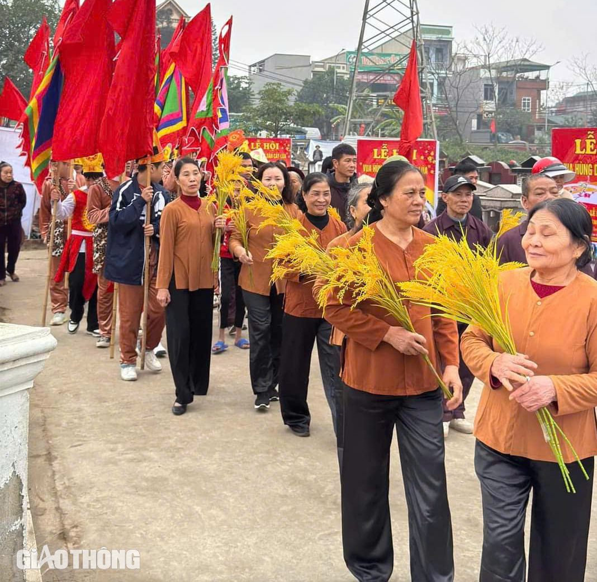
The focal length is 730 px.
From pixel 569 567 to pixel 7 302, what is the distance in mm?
9538

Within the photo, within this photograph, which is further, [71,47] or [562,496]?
[71,47]

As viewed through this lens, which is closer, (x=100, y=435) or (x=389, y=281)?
(x=389, y=281)

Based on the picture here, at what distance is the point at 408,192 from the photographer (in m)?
3.20

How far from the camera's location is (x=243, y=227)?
236 inches

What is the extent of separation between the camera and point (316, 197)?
5.16 meters

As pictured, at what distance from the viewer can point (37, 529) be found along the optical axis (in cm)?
385

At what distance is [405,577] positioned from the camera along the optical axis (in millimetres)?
3498

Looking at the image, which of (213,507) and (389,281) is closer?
(389,281)

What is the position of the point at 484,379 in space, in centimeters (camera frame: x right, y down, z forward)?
(70, 33, 273)

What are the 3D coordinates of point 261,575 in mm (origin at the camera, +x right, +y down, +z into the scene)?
(-177, 1357, 3457)

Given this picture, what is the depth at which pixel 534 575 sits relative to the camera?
272 cm

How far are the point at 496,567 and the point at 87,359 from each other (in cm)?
570

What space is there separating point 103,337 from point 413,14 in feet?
41.6

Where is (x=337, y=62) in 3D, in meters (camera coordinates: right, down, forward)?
(4.16, -24.06, 76.50)

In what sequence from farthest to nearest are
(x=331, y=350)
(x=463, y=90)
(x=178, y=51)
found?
(x=463, y=90) > (x=178, y=51) > (x=331, y=350)

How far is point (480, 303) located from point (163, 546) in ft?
6.98

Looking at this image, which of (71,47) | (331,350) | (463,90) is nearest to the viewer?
(331,350)

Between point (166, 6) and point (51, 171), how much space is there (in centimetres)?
4530

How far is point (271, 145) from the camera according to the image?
13.5 meters

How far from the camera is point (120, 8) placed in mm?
5895

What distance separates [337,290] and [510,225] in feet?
5.98

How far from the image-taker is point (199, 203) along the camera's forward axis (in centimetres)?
605
